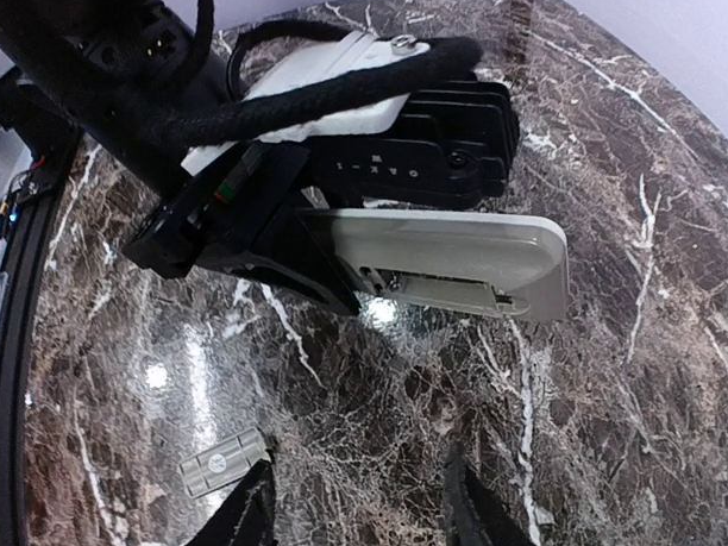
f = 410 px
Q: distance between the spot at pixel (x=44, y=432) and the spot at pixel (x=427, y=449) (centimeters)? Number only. 26.9
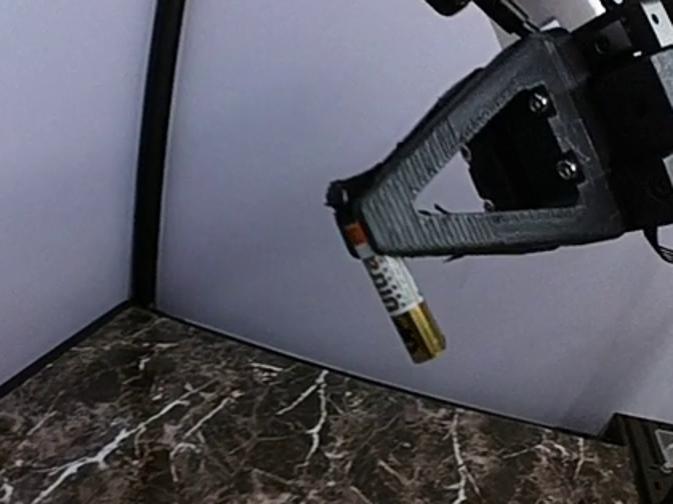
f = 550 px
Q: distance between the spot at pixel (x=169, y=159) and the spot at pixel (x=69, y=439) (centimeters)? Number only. 42.3
